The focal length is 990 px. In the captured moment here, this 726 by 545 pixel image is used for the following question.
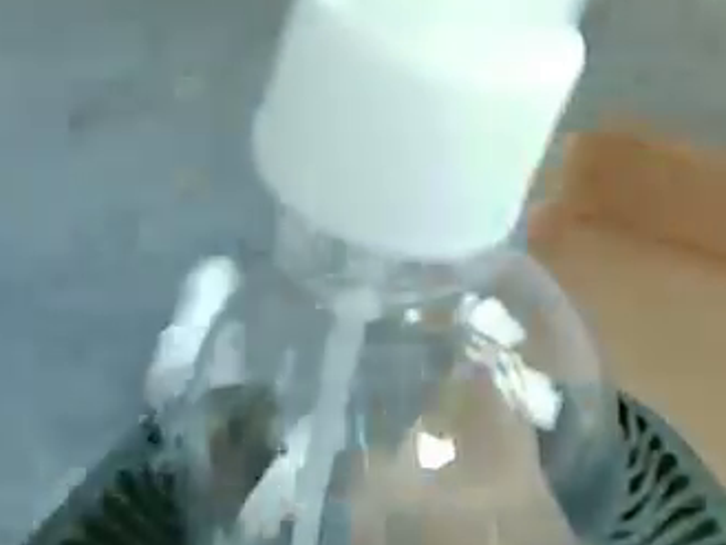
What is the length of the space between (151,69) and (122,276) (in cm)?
10.3

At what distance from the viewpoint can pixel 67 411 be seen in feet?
0.962

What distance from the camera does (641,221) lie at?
1.052 feet

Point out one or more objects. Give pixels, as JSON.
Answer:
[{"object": "bottle", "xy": [402, 248]}]

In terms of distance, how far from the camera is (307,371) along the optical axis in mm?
94

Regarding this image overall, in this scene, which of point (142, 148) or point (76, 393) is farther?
point (142, 148)

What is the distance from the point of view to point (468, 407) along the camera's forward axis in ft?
0.306

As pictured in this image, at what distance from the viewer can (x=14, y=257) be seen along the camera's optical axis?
1.083 ft

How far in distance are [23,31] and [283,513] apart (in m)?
0.355

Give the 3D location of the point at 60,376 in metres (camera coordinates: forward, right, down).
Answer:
(0.301, -0.087, 0.030)

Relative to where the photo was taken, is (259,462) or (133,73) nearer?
(259,462)

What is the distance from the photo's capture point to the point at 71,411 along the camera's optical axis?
0.293 metres

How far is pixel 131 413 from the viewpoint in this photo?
0.291m

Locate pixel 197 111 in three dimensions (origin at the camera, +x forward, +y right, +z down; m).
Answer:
(0.372, -0.061, -0.060)

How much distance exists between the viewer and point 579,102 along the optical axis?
0.370m

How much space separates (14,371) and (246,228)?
82 millimetres

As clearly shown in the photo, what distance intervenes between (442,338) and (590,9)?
34.7 centimetres

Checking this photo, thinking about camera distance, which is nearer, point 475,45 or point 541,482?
point 475,45
